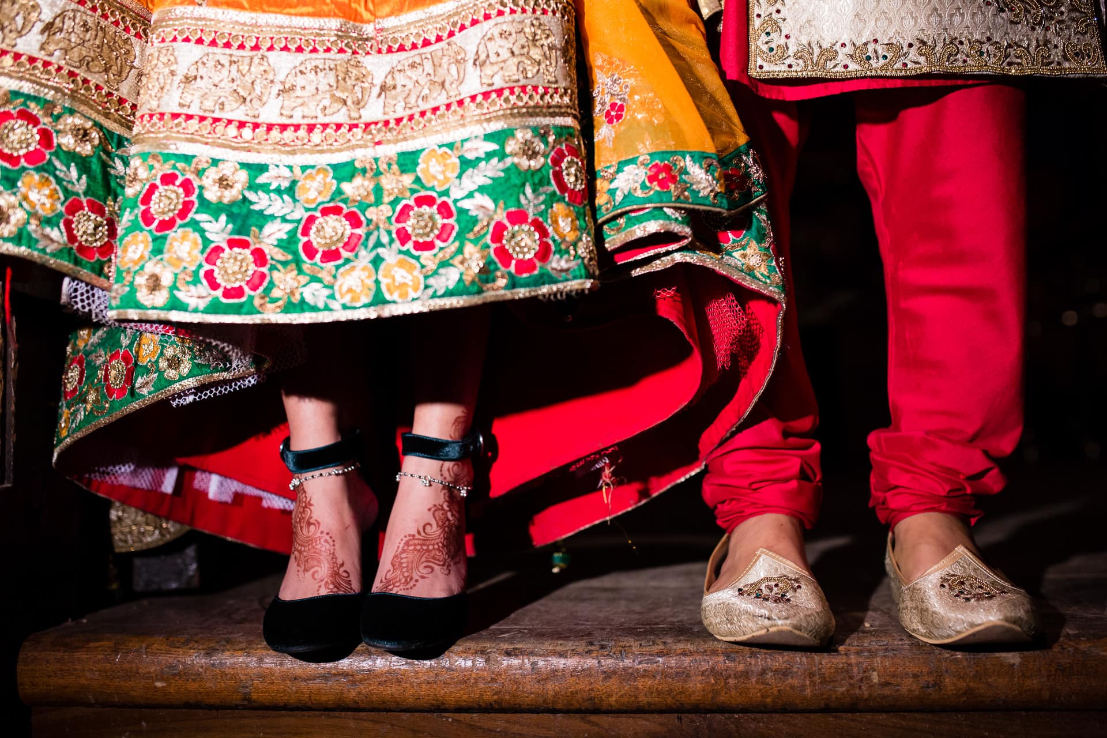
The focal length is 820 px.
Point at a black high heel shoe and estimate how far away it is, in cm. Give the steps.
Position in the image: (319, 612)
Edges: (312, 661), (330, 444)
Size in pixels = √((330 − 312)² + (661 − 444)²) = 218 px
Actual size ≈ 16.2 cm
Distance from the camera = focal length × actual size / size in pixels = 820 × 16.2 / 218 = 60.9 cm
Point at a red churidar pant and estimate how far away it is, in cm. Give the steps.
Position in the image: (929, 307)
Edges: (809, 526), (955, 87)
Size in pixels = √((955 − 809)² + (526 − 87)²) = 463 px
Actual size ≈ 38.0 cm
Distance from the camera = focal length × actual size / size in pixels = 820 × 38.0 / 463 = 67.3 cm
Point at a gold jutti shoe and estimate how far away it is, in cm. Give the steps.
Position in the image: (961, 603)
Edges: (891, 584), (1036, 622)
Size in pixels = √((1036 − 891)² + (622 − 584)²) = 150 px
Actual size ≈ 10.9 cm
Distance from the camera = focal length × actual size / size in pixels = 820 × 10.9 / 150 = 59.6 cm
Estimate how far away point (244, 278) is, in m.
0.537
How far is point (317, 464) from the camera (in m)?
0.665
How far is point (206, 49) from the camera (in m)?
0.556
